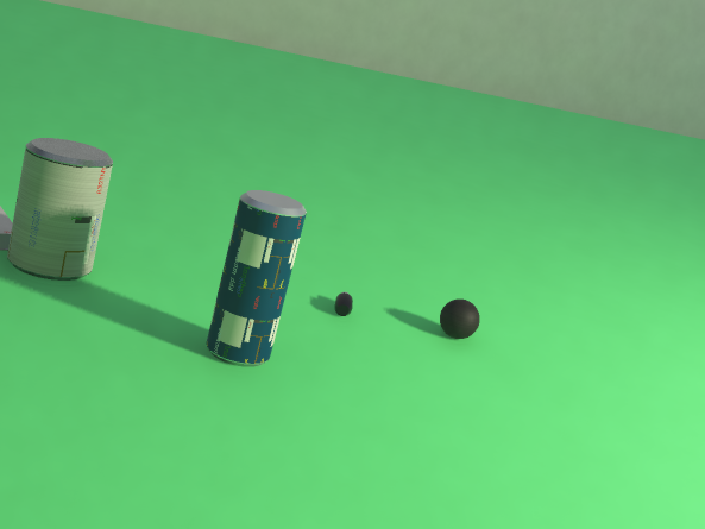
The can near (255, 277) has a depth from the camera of 770 mm.
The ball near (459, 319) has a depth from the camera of 974 mm.
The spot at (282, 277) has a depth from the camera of 780 mm.
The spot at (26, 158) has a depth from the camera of 848 mm.
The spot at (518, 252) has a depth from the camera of 1432 mm.
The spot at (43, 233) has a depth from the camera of 851 mm.
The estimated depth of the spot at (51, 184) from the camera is 839 mm.
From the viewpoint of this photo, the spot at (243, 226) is 766 mm away.
